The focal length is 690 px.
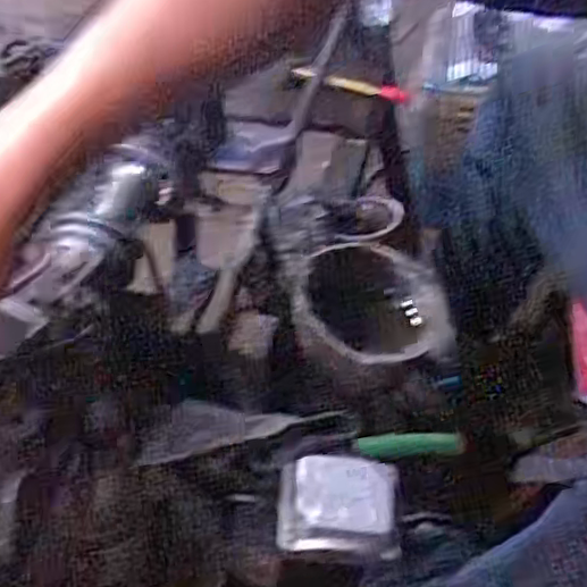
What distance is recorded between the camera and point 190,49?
15.15 inches

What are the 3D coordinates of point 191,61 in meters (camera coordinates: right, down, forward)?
(-0.058, -0.131, 0.390)

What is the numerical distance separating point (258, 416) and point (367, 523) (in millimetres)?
113

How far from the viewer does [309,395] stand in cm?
54.6

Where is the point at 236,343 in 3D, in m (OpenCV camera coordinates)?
(-0.046, 0.040, 0.554)

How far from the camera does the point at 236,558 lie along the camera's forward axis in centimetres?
51.9

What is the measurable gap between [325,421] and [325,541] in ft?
0.300

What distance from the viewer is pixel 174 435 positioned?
506mm

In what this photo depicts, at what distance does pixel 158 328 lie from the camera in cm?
53.9

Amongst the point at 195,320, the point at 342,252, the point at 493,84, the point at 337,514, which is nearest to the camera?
the point at 337,514

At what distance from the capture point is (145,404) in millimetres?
511

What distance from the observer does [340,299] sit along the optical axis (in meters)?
0.591

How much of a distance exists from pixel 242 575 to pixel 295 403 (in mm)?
134

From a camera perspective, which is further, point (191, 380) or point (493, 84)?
point (493, 84)

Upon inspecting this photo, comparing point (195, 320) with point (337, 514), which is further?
point (195, 320)

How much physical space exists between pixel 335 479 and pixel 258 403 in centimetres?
8.3

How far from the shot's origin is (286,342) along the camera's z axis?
0.564m

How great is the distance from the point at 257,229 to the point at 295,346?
125mm

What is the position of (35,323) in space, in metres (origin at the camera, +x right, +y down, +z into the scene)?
(-0.174, 0.020, 0.464)

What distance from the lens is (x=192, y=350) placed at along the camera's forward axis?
542 mm

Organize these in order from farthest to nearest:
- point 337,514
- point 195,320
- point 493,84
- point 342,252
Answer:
1. point 493,84
2. point 342,252
3. point 195,320
4. point 337,514

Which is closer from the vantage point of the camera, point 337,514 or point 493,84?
point 337,514

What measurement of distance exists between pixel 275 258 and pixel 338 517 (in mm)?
229
